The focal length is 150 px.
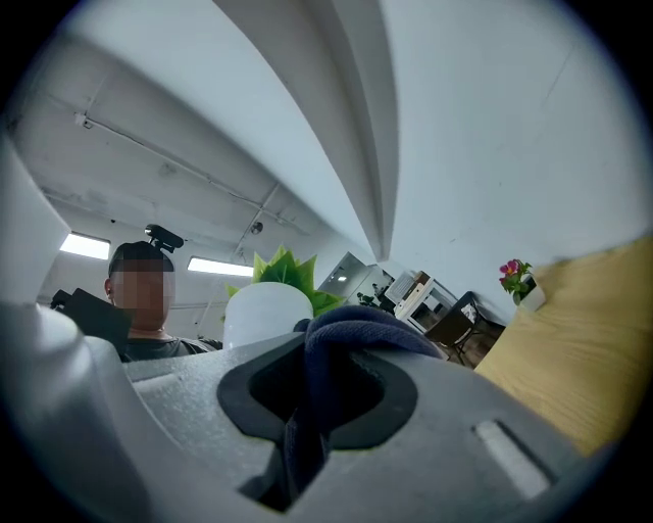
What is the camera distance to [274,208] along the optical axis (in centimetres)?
249.4

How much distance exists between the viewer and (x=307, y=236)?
3.789 meters

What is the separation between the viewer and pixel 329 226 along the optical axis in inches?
138.79

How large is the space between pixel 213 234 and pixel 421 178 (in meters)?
2.601

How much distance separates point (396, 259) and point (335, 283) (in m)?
3.512

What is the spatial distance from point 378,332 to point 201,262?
2.421 meters

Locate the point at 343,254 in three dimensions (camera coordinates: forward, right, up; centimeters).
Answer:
(341.5, 44.0, 4.4)

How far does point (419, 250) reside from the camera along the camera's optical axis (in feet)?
3.716

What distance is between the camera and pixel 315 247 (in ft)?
12.092

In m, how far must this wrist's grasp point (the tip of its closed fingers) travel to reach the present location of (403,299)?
1.940

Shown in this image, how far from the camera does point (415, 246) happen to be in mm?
1140

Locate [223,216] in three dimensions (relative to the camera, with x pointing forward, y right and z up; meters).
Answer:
(2.021, -1.479, 0.605)

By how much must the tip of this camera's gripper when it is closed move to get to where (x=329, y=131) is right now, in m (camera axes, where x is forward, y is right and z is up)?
(0.270, 0.023, 0.419)

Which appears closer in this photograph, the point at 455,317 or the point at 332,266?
the point at 455,317

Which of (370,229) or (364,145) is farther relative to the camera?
(370,229)

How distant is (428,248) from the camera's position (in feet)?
3.205

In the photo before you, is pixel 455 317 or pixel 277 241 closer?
pixel 455 317

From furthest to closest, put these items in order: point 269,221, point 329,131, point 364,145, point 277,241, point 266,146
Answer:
1. point 277,241
2. point 269,221
3. point 266,146
4. point 364,145
5. point 329,131

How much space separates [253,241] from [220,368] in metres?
2.982

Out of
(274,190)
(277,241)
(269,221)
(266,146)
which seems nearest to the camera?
(266,146)

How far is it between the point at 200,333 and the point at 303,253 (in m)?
3.511

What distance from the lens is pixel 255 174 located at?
1.839 metres

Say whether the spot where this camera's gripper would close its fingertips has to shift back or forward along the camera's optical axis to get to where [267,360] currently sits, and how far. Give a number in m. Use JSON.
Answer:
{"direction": "back", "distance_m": 0.043}

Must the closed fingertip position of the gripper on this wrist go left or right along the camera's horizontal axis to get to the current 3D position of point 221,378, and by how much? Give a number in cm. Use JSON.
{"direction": "left", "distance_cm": 3.3}

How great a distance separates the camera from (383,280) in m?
5.028

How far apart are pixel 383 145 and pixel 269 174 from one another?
6.140 ft

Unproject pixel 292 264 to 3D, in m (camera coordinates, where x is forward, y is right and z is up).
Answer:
(0.193, -0.040, -0.009)
